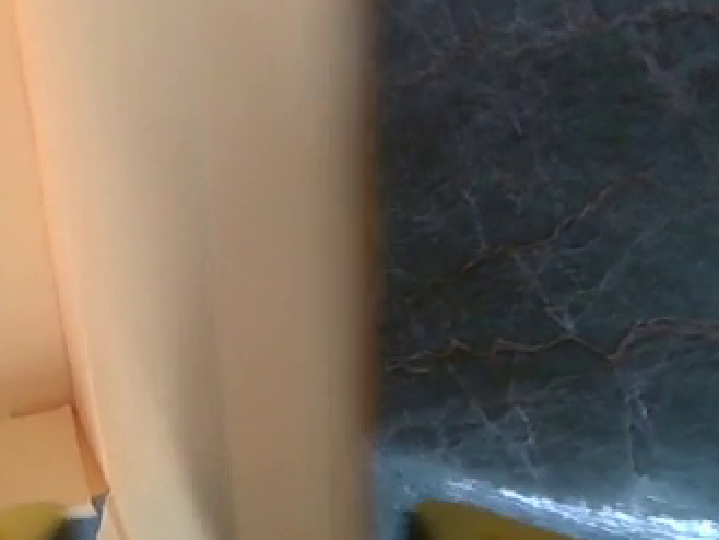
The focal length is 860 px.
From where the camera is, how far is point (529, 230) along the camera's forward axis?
0.562 feet

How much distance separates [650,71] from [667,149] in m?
0.014

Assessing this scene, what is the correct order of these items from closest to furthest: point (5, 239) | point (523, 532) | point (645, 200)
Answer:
point (523, 532) < point (645, 200) < point (5, 239)

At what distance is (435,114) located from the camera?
0.585ft

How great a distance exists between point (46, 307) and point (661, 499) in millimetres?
140

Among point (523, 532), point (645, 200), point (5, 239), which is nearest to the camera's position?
point (523, 532)

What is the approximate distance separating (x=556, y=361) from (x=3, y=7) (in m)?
0.134

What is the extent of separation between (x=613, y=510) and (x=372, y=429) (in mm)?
57

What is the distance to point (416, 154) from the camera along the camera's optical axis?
18.3cm

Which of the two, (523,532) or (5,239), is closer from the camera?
(523,532)

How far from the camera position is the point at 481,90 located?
0.171m

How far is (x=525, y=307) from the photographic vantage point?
17.5 centimetres

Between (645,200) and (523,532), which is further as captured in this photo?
(645,200)

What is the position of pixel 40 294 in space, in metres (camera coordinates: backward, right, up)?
(-0.201, -0.078, -0.006)

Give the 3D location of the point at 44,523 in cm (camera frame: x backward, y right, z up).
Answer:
(-8.1, -3.0, -2.5)

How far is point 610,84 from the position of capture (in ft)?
0.511

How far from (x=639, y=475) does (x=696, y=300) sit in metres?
0.036

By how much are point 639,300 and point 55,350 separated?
0.136 metres

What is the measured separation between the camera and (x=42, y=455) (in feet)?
0.673

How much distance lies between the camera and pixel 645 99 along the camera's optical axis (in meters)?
0.153

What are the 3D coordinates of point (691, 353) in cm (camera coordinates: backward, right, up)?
(-15.8, 5.7, -1.4)

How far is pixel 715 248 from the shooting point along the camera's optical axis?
5.96 inches
